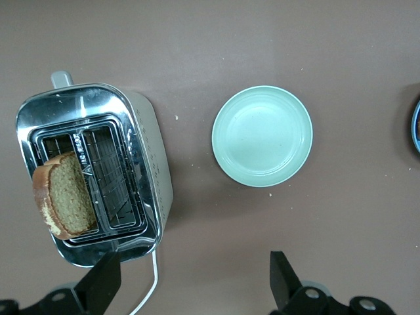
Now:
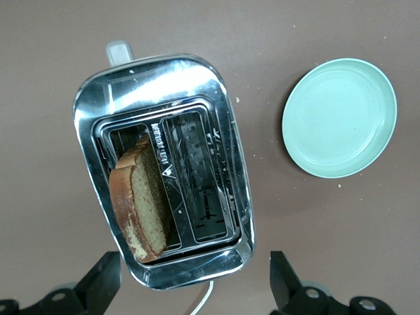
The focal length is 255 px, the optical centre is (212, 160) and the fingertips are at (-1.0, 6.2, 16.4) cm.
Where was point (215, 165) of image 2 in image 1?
[123, 166]
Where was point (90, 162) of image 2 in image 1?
[27, 161]
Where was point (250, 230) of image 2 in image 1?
[155, 221]
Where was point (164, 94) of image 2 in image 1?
[82, 112]
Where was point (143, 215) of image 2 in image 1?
[60, 201]
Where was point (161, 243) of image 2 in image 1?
[80, 226]
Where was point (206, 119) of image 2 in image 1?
[114, 132]
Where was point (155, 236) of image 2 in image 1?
[73, 219]
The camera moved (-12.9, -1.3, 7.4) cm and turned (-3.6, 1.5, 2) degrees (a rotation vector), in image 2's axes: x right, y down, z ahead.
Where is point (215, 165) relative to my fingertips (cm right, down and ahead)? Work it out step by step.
In image 1: (123, 166)
Lens distortion: small
Without the rotation = (123, 166) rotated by (3.6, -1.5, -2) degrees = (115, 153)
Disparity in x = 115 - 215 = -100 px
Pixels from centre = 115 - 212 = -97 px
Depth = (focal length * move right - pixels from centre * move ahead) / disparity = (255 * (-12.9) - (-97) * 7.4) / (-100) = (-3289.5 - (-717.8)) / (-100) = -2571.7 / (-100) = 25.7 cm
Right of the camera = (x - centre x) * depth / focal length = (215 - 212) * 25.7 / 255 = 0.3 cm
Down from the camera = (y - centre y) * depth / focal length = (165 - 160) * 25.7 / 255 = 0.5 cm
From the fingertips = (right, down, depth) - fingertips = (0.3, 0.5, 25.7) - (-1.0, 6.2, 16.4) = (1.3, -5.7, 9.3) cm
Would the fingertips close on that exact spot? no
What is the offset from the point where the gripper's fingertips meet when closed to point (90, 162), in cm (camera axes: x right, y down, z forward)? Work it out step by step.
In image 1: (27, 161)
Lens distortion: small
Without the rotation = (27, 161) rotated by (3.6, -1.5, -2) degrees = (16, 152)
Disparity in x = 16 - 90 = -74 px
Pixels from centre = 16 - 212 = -196 px
Depth = (focal length * move right - pixels from centre * move ahead) / disparity = (255 * (-12.9) - (-196) * 7.4) / (-74) = (-3289.5 - (-1450.4)) / (-74) = -1839.1 / (-74) = 24.9 cm
Right of the camera = (x - centre x) * depth / focal length = (90 - 212) * 24.9 / 255 = -11.9 cm
Down from the camera = (y - centre y) * depth / focal length = (162 - 160) * 24.9 / 255 = 0.2 cm
From the fingertips = (right, down, depth) - fingertips = (-11.9, 0.2, 24.9) - (-1.0, 6.2, 16.4) = (-10.9, -6.0, 8.5) cm
Would the fingertips close on that exact spot? no
